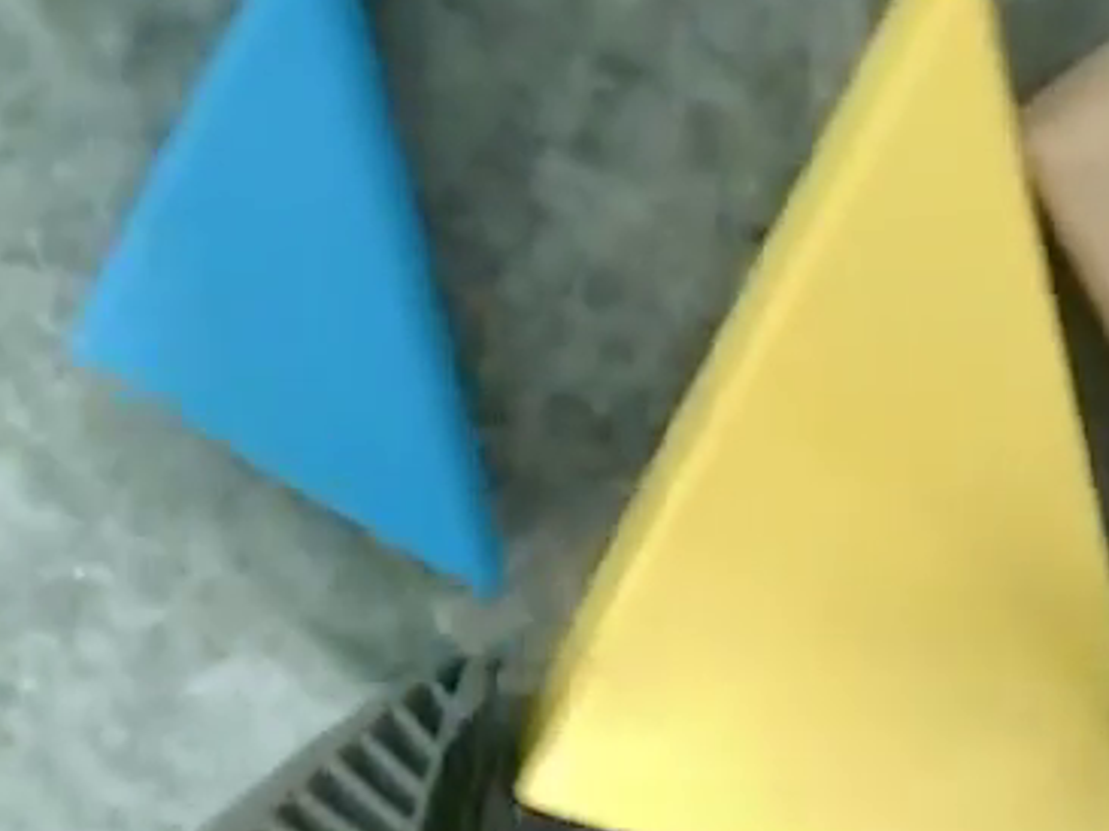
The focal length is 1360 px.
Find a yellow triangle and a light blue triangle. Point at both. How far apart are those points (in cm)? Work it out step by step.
Yellow triangle: pixel (865, 550), depth ~ 10.0 cm
Light blue triangle: pixel (289, 277), depth ~ 9.5 cm
Gap across the image ~ 4.5 cm
Depth gap = 10.0 - 9.5 = 0.5 cm
Total distance = sqrt(gap across the image**2 + depth gap**2) = sqrt(4.5**2 + 0.5**2) = 4.5 cm
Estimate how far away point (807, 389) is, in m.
0.09
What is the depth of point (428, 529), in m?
0.10
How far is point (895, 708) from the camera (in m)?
0.10
